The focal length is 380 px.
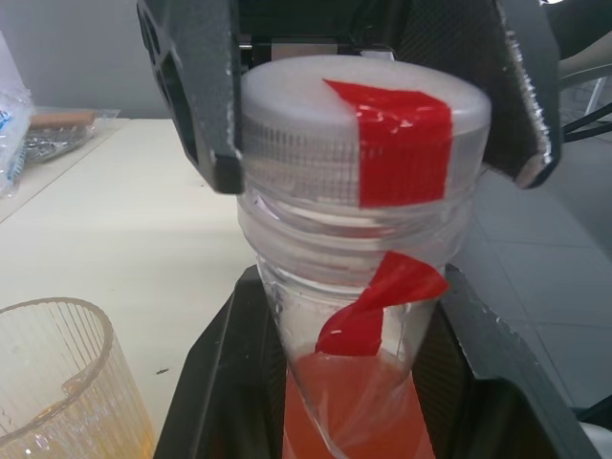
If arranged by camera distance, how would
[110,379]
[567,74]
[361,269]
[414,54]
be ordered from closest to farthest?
[361,269]
[414,54]
[110,379]
[567,74]

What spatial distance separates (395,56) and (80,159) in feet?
1.744

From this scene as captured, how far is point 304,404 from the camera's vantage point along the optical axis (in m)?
0.079

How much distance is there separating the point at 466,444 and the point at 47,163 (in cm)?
58.4

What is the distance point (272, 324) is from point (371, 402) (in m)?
0.025

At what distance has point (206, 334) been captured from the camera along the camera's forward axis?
6.5 centimetres

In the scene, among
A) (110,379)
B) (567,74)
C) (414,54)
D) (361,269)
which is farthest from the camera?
(567,74)

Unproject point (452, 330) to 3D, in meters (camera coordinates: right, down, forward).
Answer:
(0.024, 0.016, 0.061)

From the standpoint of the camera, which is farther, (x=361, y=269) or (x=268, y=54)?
(x=268, y=54)

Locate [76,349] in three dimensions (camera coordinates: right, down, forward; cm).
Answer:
(-10.4, 5.4, 17.1)

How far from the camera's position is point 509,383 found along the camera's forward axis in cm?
5.5

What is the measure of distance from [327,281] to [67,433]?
0.412ft

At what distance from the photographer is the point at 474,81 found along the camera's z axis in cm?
6.4

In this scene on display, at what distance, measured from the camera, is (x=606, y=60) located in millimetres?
201

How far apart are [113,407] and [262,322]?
0.118m

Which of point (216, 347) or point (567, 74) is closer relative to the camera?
point (216, 347)

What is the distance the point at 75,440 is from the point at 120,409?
0.020 metres

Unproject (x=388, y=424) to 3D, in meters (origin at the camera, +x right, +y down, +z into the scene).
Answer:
(0.017, 0.040, 0.077)

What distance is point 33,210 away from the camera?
1.308 feet

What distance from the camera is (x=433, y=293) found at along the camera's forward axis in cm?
6.0

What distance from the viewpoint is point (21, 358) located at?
163 mm

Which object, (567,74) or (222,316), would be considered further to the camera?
(567,74)

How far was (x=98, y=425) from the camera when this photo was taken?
0.139 m
